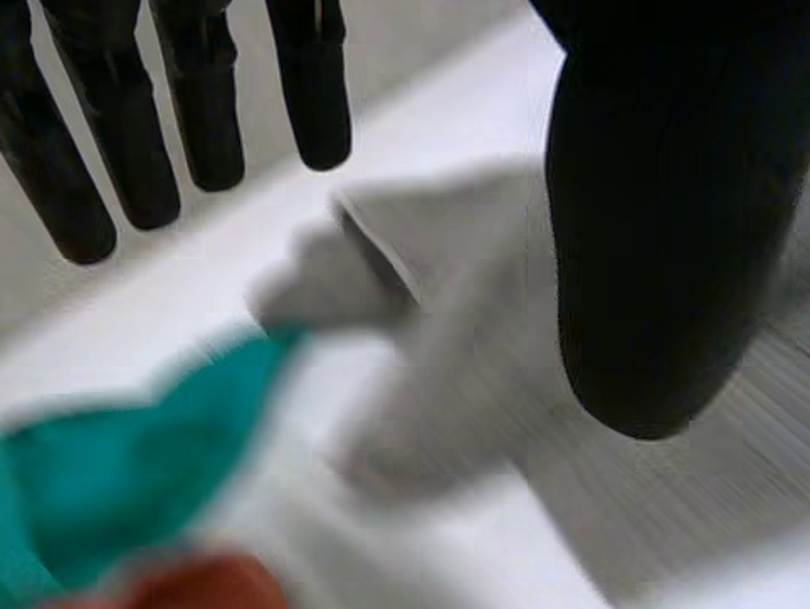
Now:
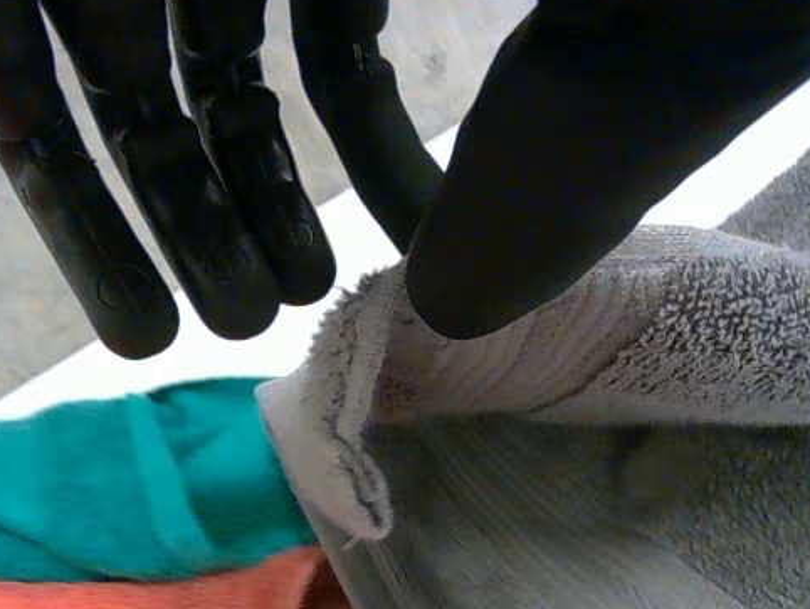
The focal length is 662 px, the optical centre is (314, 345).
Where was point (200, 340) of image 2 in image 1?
[74, 373]
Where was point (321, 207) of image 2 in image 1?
[200, 231]
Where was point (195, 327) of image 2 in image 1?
[70, 360]
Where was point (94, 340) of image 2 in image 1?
out of view
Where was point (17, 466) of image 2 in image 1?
out of view
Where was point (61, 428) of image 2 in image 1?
out of view
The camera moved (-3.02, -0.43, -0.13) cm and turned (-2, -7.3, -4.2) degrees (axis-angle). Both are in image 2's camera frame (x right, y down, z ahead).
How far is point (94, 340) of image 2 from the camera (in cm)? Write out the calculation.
In image 1: out of view, so can't triangulate
Estimated depth ≈ 67.1 cm
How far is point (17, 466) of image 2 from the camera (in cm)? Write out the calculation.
In image 1: out of view, so can't triangulate
Estimated depth ≈ 32.0 cm
